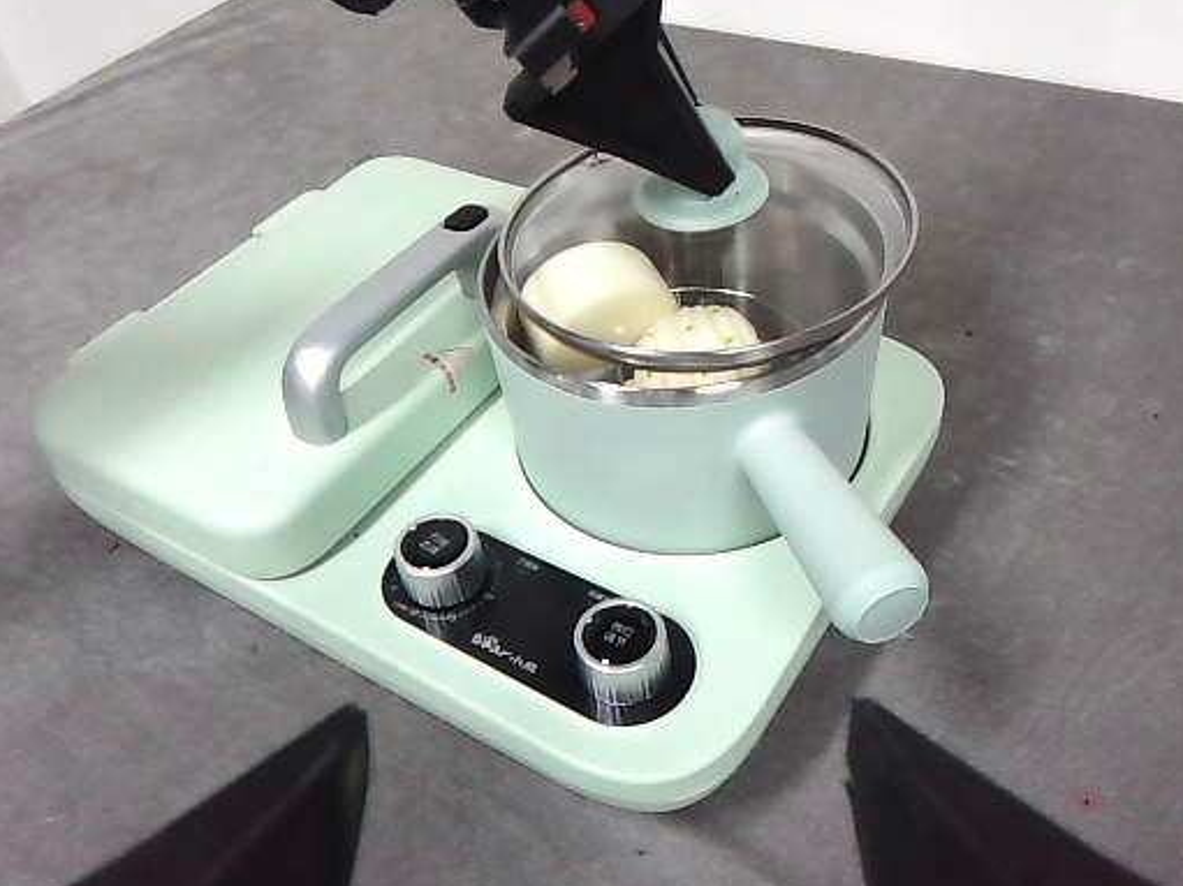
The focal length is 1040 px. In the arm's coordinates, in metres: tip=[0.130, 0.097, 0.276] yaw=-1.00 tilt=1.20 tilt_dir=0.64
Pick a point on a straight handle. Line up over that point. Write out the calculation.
Straight handle: at (836, 528)
Where the gripper would land: below the picture
Gap right in the picture ≈ 0.053 m
Gap up in the picture ≈ 0.160 m
Picture right, in the arm's axes = (cos(yaw), sin(yaw)) = (cos(-1.00), sin(-1.00)) = (0.540, -0.841)
Picture up, in the arm's axes = (-sin(yaw), cos(yaw)) = (0.841, 0.540)
Move = gap right × picture right + gap up × picture up = 0.053 × (0.540, -0.841) + 0.160 × (0.841, 0.540) = (0.163, 0.042) m
New position = tip + move = (0.130, 0.097) + (0.163, 0.042) = (0.293, 0.139) m
Distance to move = √(0.163² + 0.042²) = 0.168 m
Already lined up (within 0.02 m)? 0.168 ≥ 0.02, so no
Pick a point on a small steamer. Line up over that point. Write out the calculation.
Small steamer: at (688, 456)
Where the gripper would land: below the picture
Gap right in the picture ≈ 0.008 m
Gap up in the picture ≈ 0.207 m
Picture right, in the arm's axes = (cos(yaw), sin(yaw)) = (cos(-1.00), sin(-1.00)) = (0.540, -0.841)
Picture up, in the arm's axes = (-sin(yaw), cos(yaw)) = (0.841, 0.540)
Move = gap right × picture right + gap up × picture up = 0.008 × (0.540, -0.841) + 0.207 × (0.841, 0.540) = (0.178, 0.105) m
New position = tip + move = (0.130, 0.097) + (0.178, 0.105) = (0.308, 0.202) m
Distance to move = √(0.178² + 0.105²) = 0.207 m
Already lined up (within 0.02 m)? 0.207 ≥ 0.02, so no
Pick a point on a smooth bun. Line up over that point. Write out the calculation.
Smooth bun: at (596, 297)
Where the gripper would land: below the picture
Gap right in the picture ≈ -0.022 m
Gap up in the picture ≈ 0.285 m
Picture right, in the arm's axes = (cos(yaw), sin(yaw)) = (cos(-1.00), sin(-1.00)) = (0.540, -0.841)
Picture up, in the arm's axes = (-sin(yaw), cos(yaw)) = (0.841, 0.540)
Move = gap right × picture right + gap up × picture up = -0.022 × (0.540, -0.841) + 0.285 × (0.841, 0.540) = (0.228, 0.172) m
New position = tip + move = (0.130, 0.097) + (0.228, 0.172) = (0.358, 0.269) m
Distance to move = √(0.228² + 0.172²) = 0.286 m
Already lined up (within 0.02 m)? 0.286 ≥ 0.02, so no
